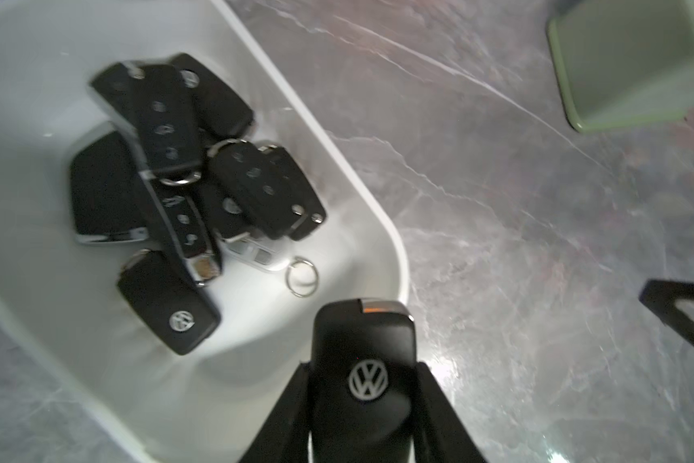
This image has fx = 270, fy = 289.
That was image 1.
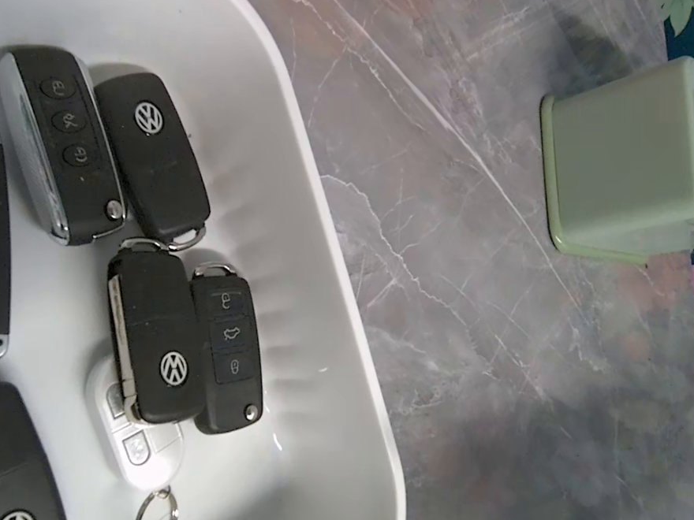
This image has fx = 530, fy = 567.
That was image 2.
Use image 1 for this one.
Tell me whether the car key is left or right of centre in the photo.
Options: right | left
left

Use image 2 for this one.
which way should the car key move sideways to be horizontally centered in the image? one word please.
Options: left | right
right

